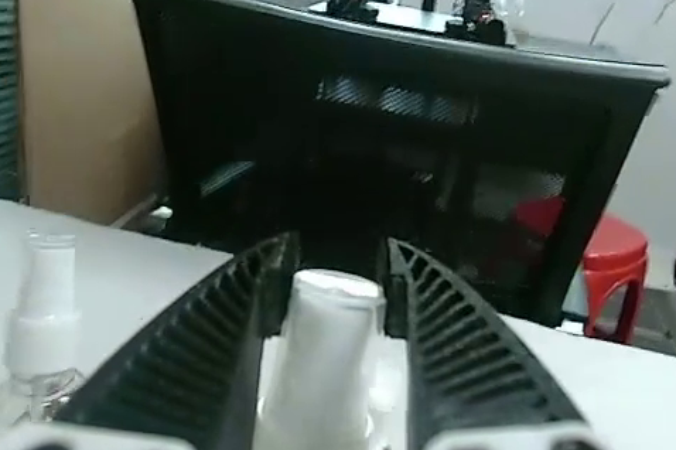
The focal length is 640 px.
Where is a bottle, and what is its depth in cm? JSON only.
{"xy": [43, 323], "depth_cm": 20.3}
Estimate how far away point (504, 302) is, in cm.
66.0
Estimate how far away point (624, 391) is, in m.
0.42
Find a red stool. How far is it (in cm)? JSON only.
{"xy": [615, 261], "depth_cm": 133.2}
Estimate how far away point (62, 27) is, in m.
1.18
